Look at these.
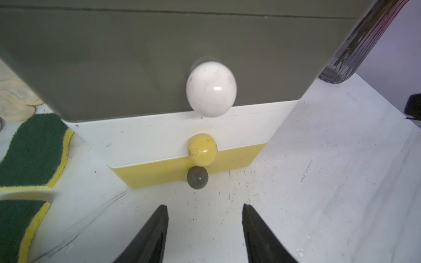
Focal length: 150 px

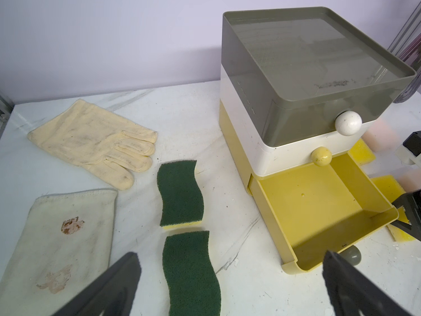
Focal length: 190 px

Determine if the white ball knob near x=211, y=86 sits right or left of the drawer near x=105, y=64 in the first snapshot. right
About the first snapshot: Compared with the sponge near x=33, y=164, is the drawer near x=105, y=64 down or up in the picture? up
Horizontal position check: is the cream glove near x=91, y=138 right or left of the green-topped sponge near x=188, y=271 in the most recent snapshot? left
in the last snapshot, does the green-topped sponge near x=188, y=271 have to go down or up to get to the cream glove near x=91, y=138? up
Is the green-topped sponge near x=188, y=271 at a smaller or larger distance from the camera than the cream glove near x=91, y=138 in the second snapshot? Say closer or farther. closer
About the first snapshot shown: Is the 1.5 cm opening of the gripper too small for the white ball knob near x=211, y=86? yes
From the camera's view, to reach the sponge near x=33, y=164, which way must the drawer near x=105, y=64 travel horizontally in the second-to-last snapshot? left
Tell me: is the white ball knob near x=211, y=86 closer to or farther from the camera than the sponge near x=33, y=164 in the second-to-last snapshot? closer
